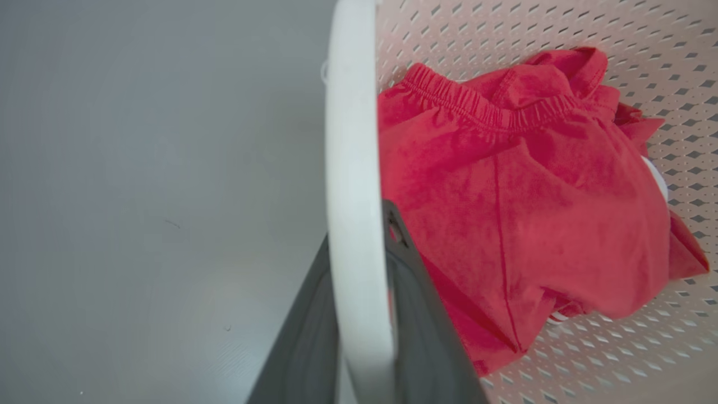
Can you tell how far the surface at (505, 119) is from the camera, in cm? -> 15.5
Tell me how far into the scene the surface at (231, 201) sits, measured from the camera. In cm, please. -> 22.5
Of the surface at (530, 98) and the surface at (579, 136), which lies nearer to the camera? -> surface at (579, 136)
